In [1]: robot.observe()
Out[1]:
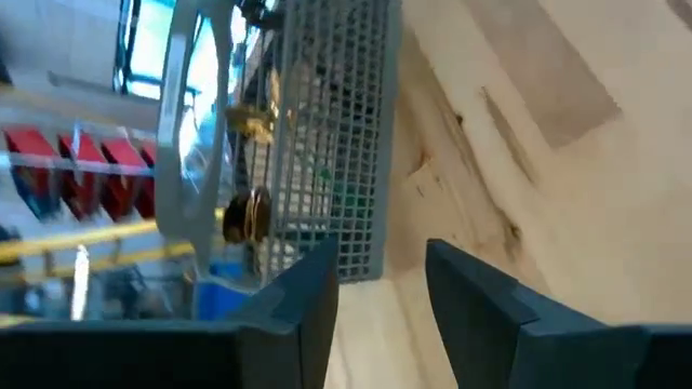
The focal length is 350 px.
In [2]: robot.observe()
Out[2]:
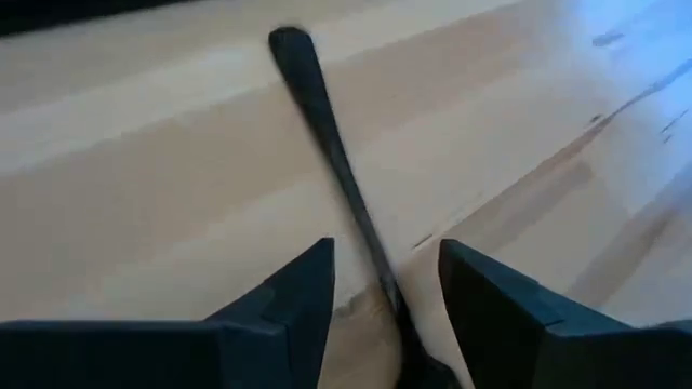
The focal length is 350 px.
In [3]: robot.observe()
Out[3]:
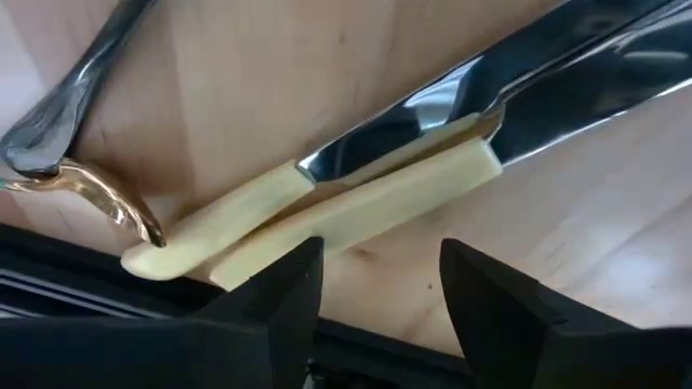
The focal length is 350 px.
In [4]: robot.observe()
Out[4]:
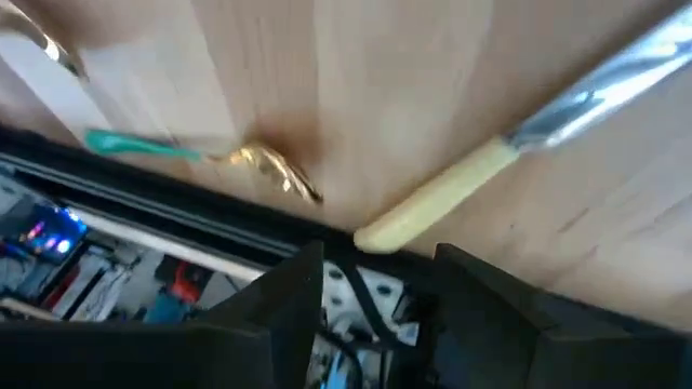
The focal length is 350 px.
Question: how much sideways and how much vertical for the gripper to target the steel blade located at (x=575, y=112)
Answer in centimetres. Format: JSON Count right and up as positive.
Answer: {"right_cm": 6.3, "up_cm": 4.3}

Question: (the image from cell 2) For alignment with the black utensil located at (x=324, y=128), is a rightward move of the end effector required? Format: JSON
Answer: {"result": false}

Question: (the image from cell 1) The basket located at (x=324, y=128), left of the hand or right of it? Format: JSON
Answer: {"result": "left"}

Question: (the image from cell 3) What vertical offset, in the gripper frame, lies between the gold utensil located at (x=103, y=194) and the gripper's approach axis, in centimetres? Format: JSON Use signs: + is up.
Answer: {"up_cm": 1.6}

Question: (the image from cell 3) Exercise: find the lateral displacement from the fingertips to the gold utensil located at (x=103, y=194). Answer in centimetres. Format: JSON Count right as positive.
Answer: {"right_cm": -9.4}

